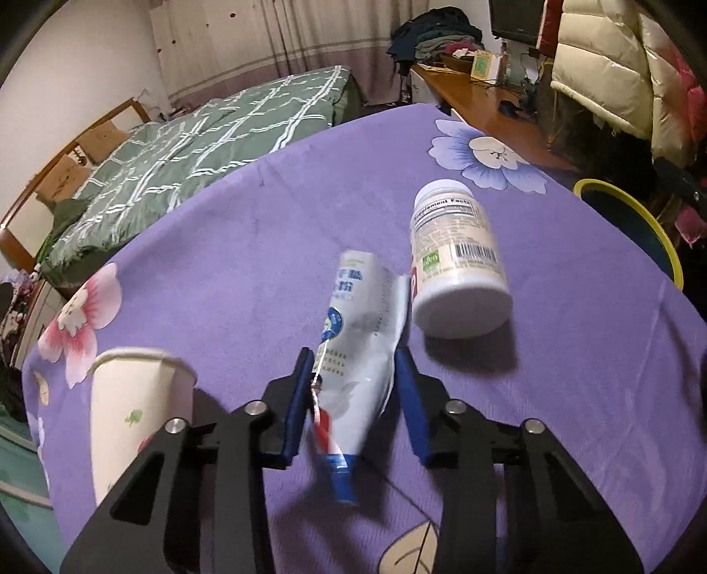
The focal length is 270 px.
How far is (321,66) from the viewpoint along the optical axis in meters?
1.934

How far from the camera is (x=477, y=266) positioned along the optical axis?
0.098 metres

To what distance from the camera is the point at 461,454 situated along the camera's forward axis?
0.184ft

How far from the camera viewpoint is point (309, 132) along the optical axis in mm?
673

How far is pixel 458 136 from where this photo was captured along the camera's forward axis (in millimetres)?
232

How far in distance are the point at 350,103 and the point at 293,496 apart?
4.760 feet

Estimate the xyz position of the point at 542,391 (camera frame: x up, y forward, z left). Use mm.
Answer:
(-50, 104, -95)

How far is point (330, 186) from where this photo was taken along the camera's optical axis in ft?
0.665

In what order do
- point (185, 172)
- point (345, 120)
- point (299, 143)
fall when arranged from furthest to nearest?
point (345, 120), point (185, 172), point (299, 143)

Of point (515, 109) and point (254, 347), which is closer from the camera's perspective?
point (254, 347)

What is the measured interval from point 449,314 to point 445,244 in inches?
1.15

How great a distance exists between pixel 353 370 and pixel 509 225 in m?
0.150

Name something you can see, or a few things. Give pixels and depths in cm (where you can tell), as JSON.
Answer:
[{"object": "purple cloth", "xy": [248, 247], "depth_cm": 18.1}, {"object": "paper cup", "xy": [133, 406], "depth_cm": 7.5}, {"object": "yellow-rimmed bin", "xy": [641, 221]}, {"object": "white bottle", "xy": [455, 265], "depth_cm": 10.1}]

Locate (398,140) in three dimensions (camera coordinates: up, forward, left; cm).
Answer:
(14.7, 23.2, -4.7)

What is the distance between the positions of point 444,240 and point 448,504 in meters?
0.097

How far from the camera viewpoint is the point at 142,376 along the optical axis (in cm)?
8.4

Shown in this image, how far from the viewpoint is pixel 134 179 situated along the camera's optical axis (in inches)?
33.25
